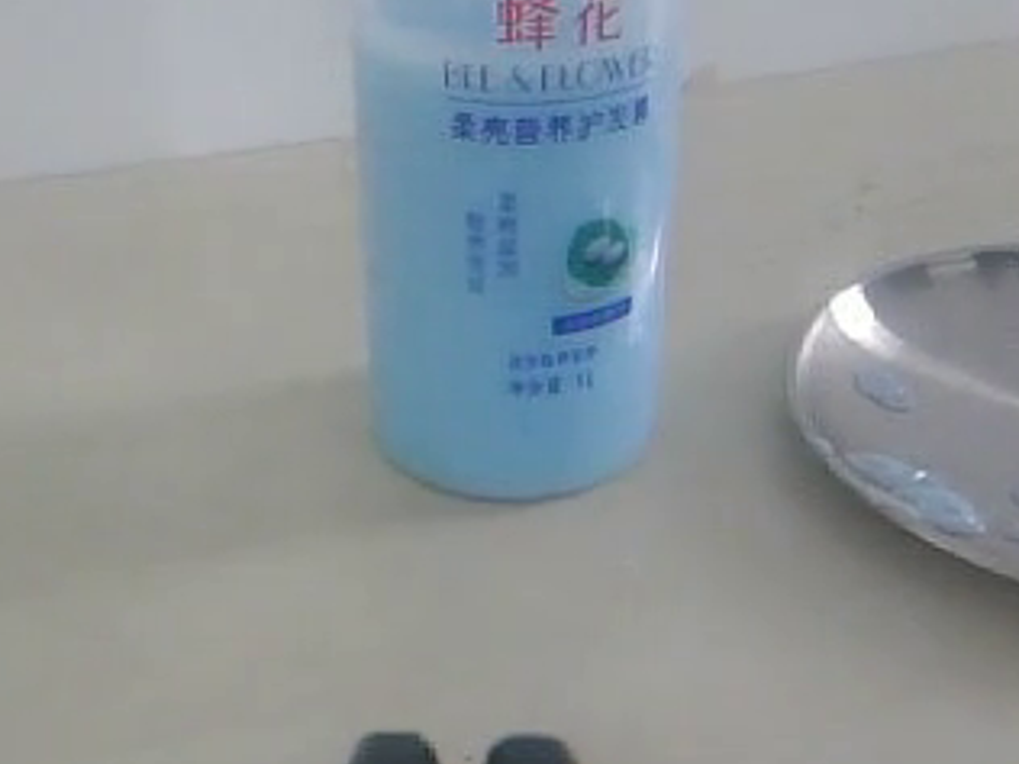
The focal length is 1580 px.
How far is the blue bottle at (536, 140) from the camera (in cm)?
41.6
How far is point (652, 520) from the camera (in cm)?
45.1
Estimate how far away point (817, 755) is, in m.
0.373
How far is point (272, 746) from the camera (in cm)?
37.8
